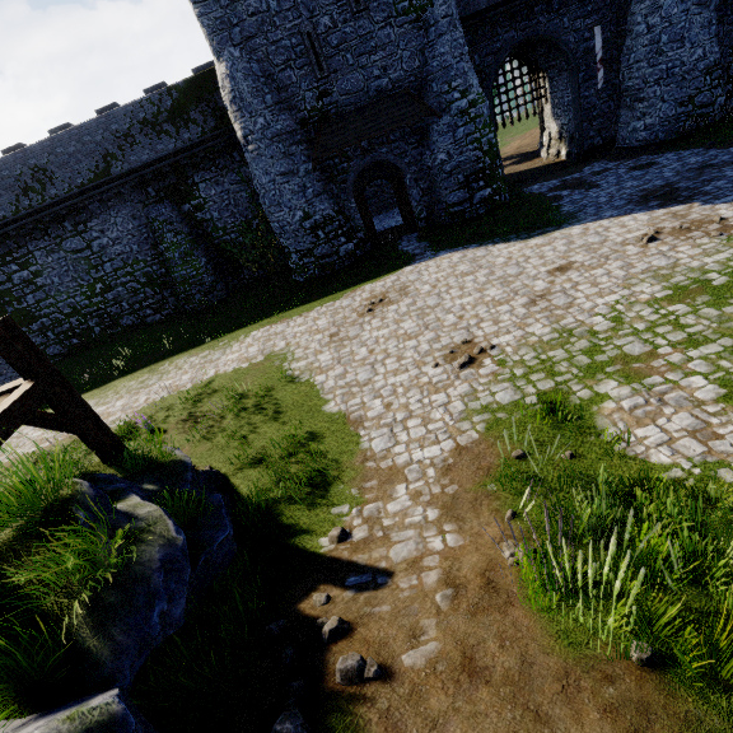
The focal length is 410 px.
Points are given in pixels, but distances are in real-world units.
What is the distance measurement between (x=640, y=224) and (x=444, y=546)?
12.3m

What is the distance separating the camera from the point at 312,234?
19893mm

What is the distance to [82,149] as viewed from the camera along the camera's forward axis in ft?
65.7

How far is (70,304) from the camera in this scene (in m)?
24.2

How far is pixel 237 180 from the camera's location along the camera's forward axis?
72.3 feet

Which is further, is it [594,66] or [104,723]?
[594,66]

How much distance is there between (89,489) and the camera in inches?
201

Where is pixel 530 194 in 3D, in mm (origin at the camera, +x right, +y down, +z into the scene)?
(8355, -8836, 20365)

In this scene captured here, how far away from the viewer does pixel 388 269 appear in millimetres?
17988

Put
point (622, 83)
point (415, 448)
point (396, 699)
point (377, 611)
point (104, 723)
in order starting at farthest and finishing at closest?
point (622, 83) → point (415, 448) → point (377, 611) → point (396, 699) → point (104, 723)

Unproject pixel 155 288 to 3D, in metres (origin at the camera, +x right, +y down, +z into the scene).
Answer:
(-12.61, -4.74, 24.36)

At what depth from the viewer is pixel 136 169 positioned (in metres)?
20.8

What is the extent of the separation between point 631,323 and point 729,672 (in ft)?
22.7

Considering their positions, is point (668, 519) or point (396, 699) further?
point (668, 519)

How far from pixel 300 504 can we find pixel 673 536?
19.0 feet

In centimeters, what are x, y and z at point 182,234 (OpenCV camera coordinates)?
(-1007, -727, 2216)

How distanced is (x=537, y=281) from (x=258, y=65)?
1523cm

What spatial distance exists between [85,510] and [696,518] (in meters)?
7.54

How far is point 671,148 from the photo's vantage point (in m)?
18.7

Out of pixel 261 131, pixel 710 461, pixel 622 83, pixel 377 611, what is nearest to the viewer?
pixel 377 611

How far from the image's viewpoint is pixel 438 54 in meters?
17.6

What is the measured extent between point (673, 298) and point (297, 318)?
1207 centimetres

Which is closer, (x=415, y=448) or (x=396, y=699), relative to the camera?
(x=396, y=699)
